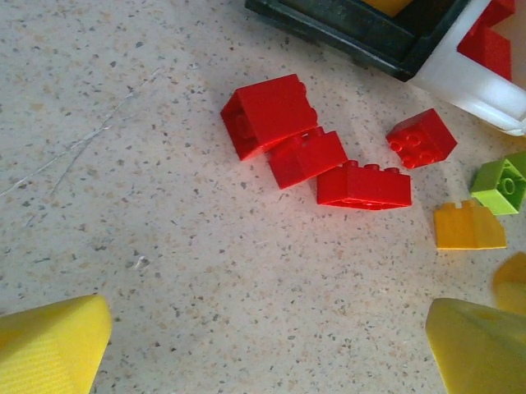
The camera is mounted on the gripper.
If the gripper's fingertips are the origin and the axes are the camera's (x forward, y left, z up), what are the red bricks's coordinates in inches?
[3.0, -0.8, 2.2]
